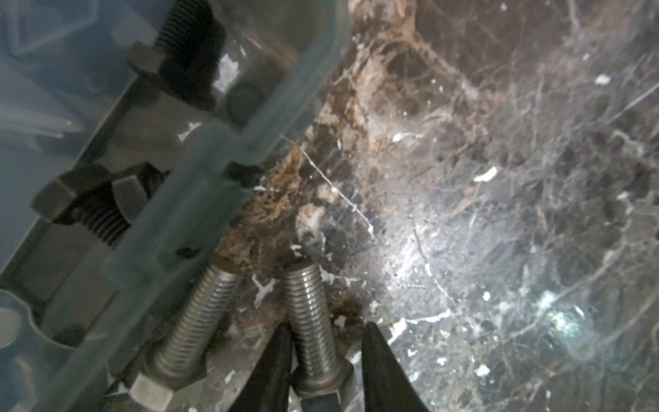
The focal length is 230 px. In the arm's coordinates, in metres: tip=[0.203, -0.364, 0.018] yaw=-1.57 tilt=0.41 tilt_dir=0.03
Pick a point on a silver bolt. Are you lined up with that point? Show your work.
Silver bolt: pixel (321, 372)
Spot straight below the gripper: (325, 339)
Gap right in the image ≈ -0.001 m
Gap up in the image ≈ -0.008 m
Image right, in the arm's axes = (cos(yaw), sin(yaw)) = (cos(-1.57), sin(-1.57)) = (0.001, -1.000)
Image up, in the arm's axes = (-sin(yaw), cos(yaw)) = (1.000, 0.001)
Move = gap right · image right + gap up · image up = -0.001 · (0.001, -1.000) + (-0.008) · (1.000, 0.001) = (-0.008, 0.001) m
Goal = tip + move = (0.203, -0.364) + (-0.008, 0.001) = (0.195, -0.363) m
Length of the move = √((-0.008)² + 0.001²) = 0.008 m
Lined up (within 0.02 m)? 0.008 < 0.02, so yes
